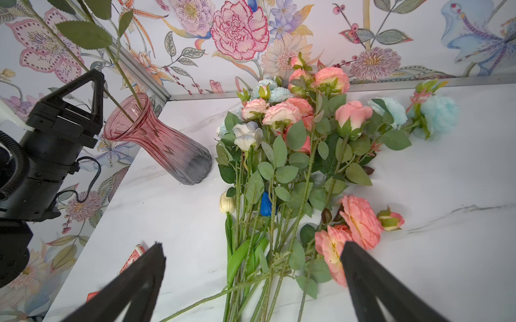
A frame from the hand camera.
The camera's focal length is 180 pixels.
### Scanning this photo from bottom to top, which do you reach first, the pink-grey vase at 181,156 or the deep blue tulip at 266,209?
A) the deep blue tulip
B) the pink-grey vase
A

### Treated as a south-up map, would the deep blue tulip at 266,209 lie to the south of the white flower at 248,132?
A) no
B) yes
A

### In the picture, if the pink-grey vase at 181,156 slid a little to the right, would the sideways gap between the pink-grey vase at 181,156 and the deep blue tulip at 266,209 widen?
A) no
B) yes
A

### Horizontally in the camera view, the space between the deep blue tulip at 266,209 and the pink-grey vase at 181,156 lies on which side of the deep blue tulip at 266,209, left or right?
A) left
B) right
A

